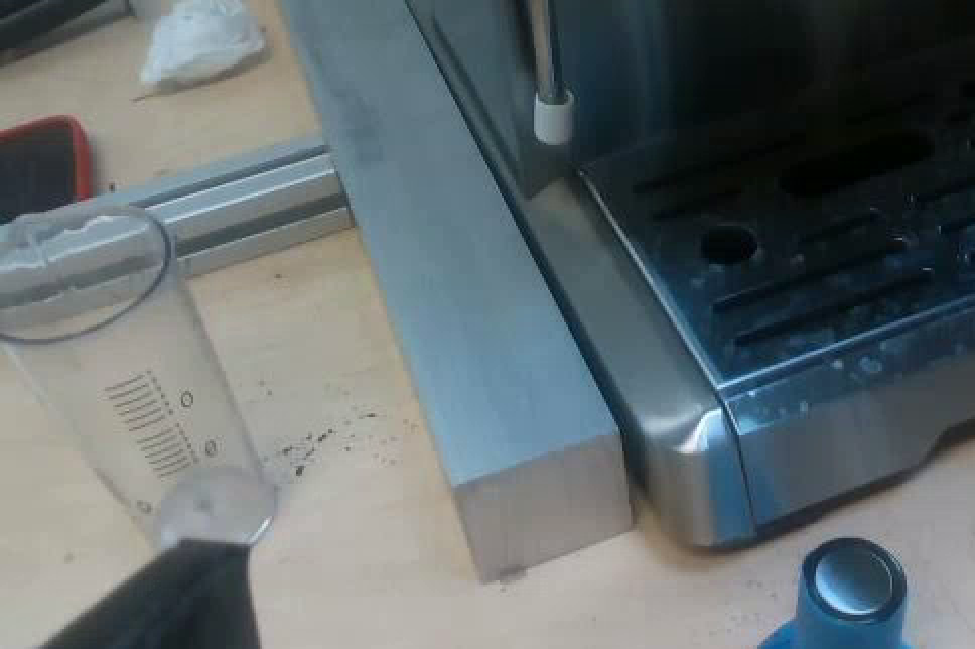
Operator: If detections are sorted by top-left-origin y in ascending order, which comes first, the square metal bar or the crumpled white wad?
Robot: the crumpled white wad
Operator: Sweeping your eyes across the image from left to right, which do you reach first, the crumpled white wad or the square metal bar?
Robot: the crumpled white wad
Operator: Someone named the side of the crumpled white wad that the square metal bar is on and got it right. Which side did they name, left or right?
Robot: right
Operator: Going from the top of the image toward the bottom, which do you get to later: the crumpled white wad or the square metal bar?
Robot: the square metal bar
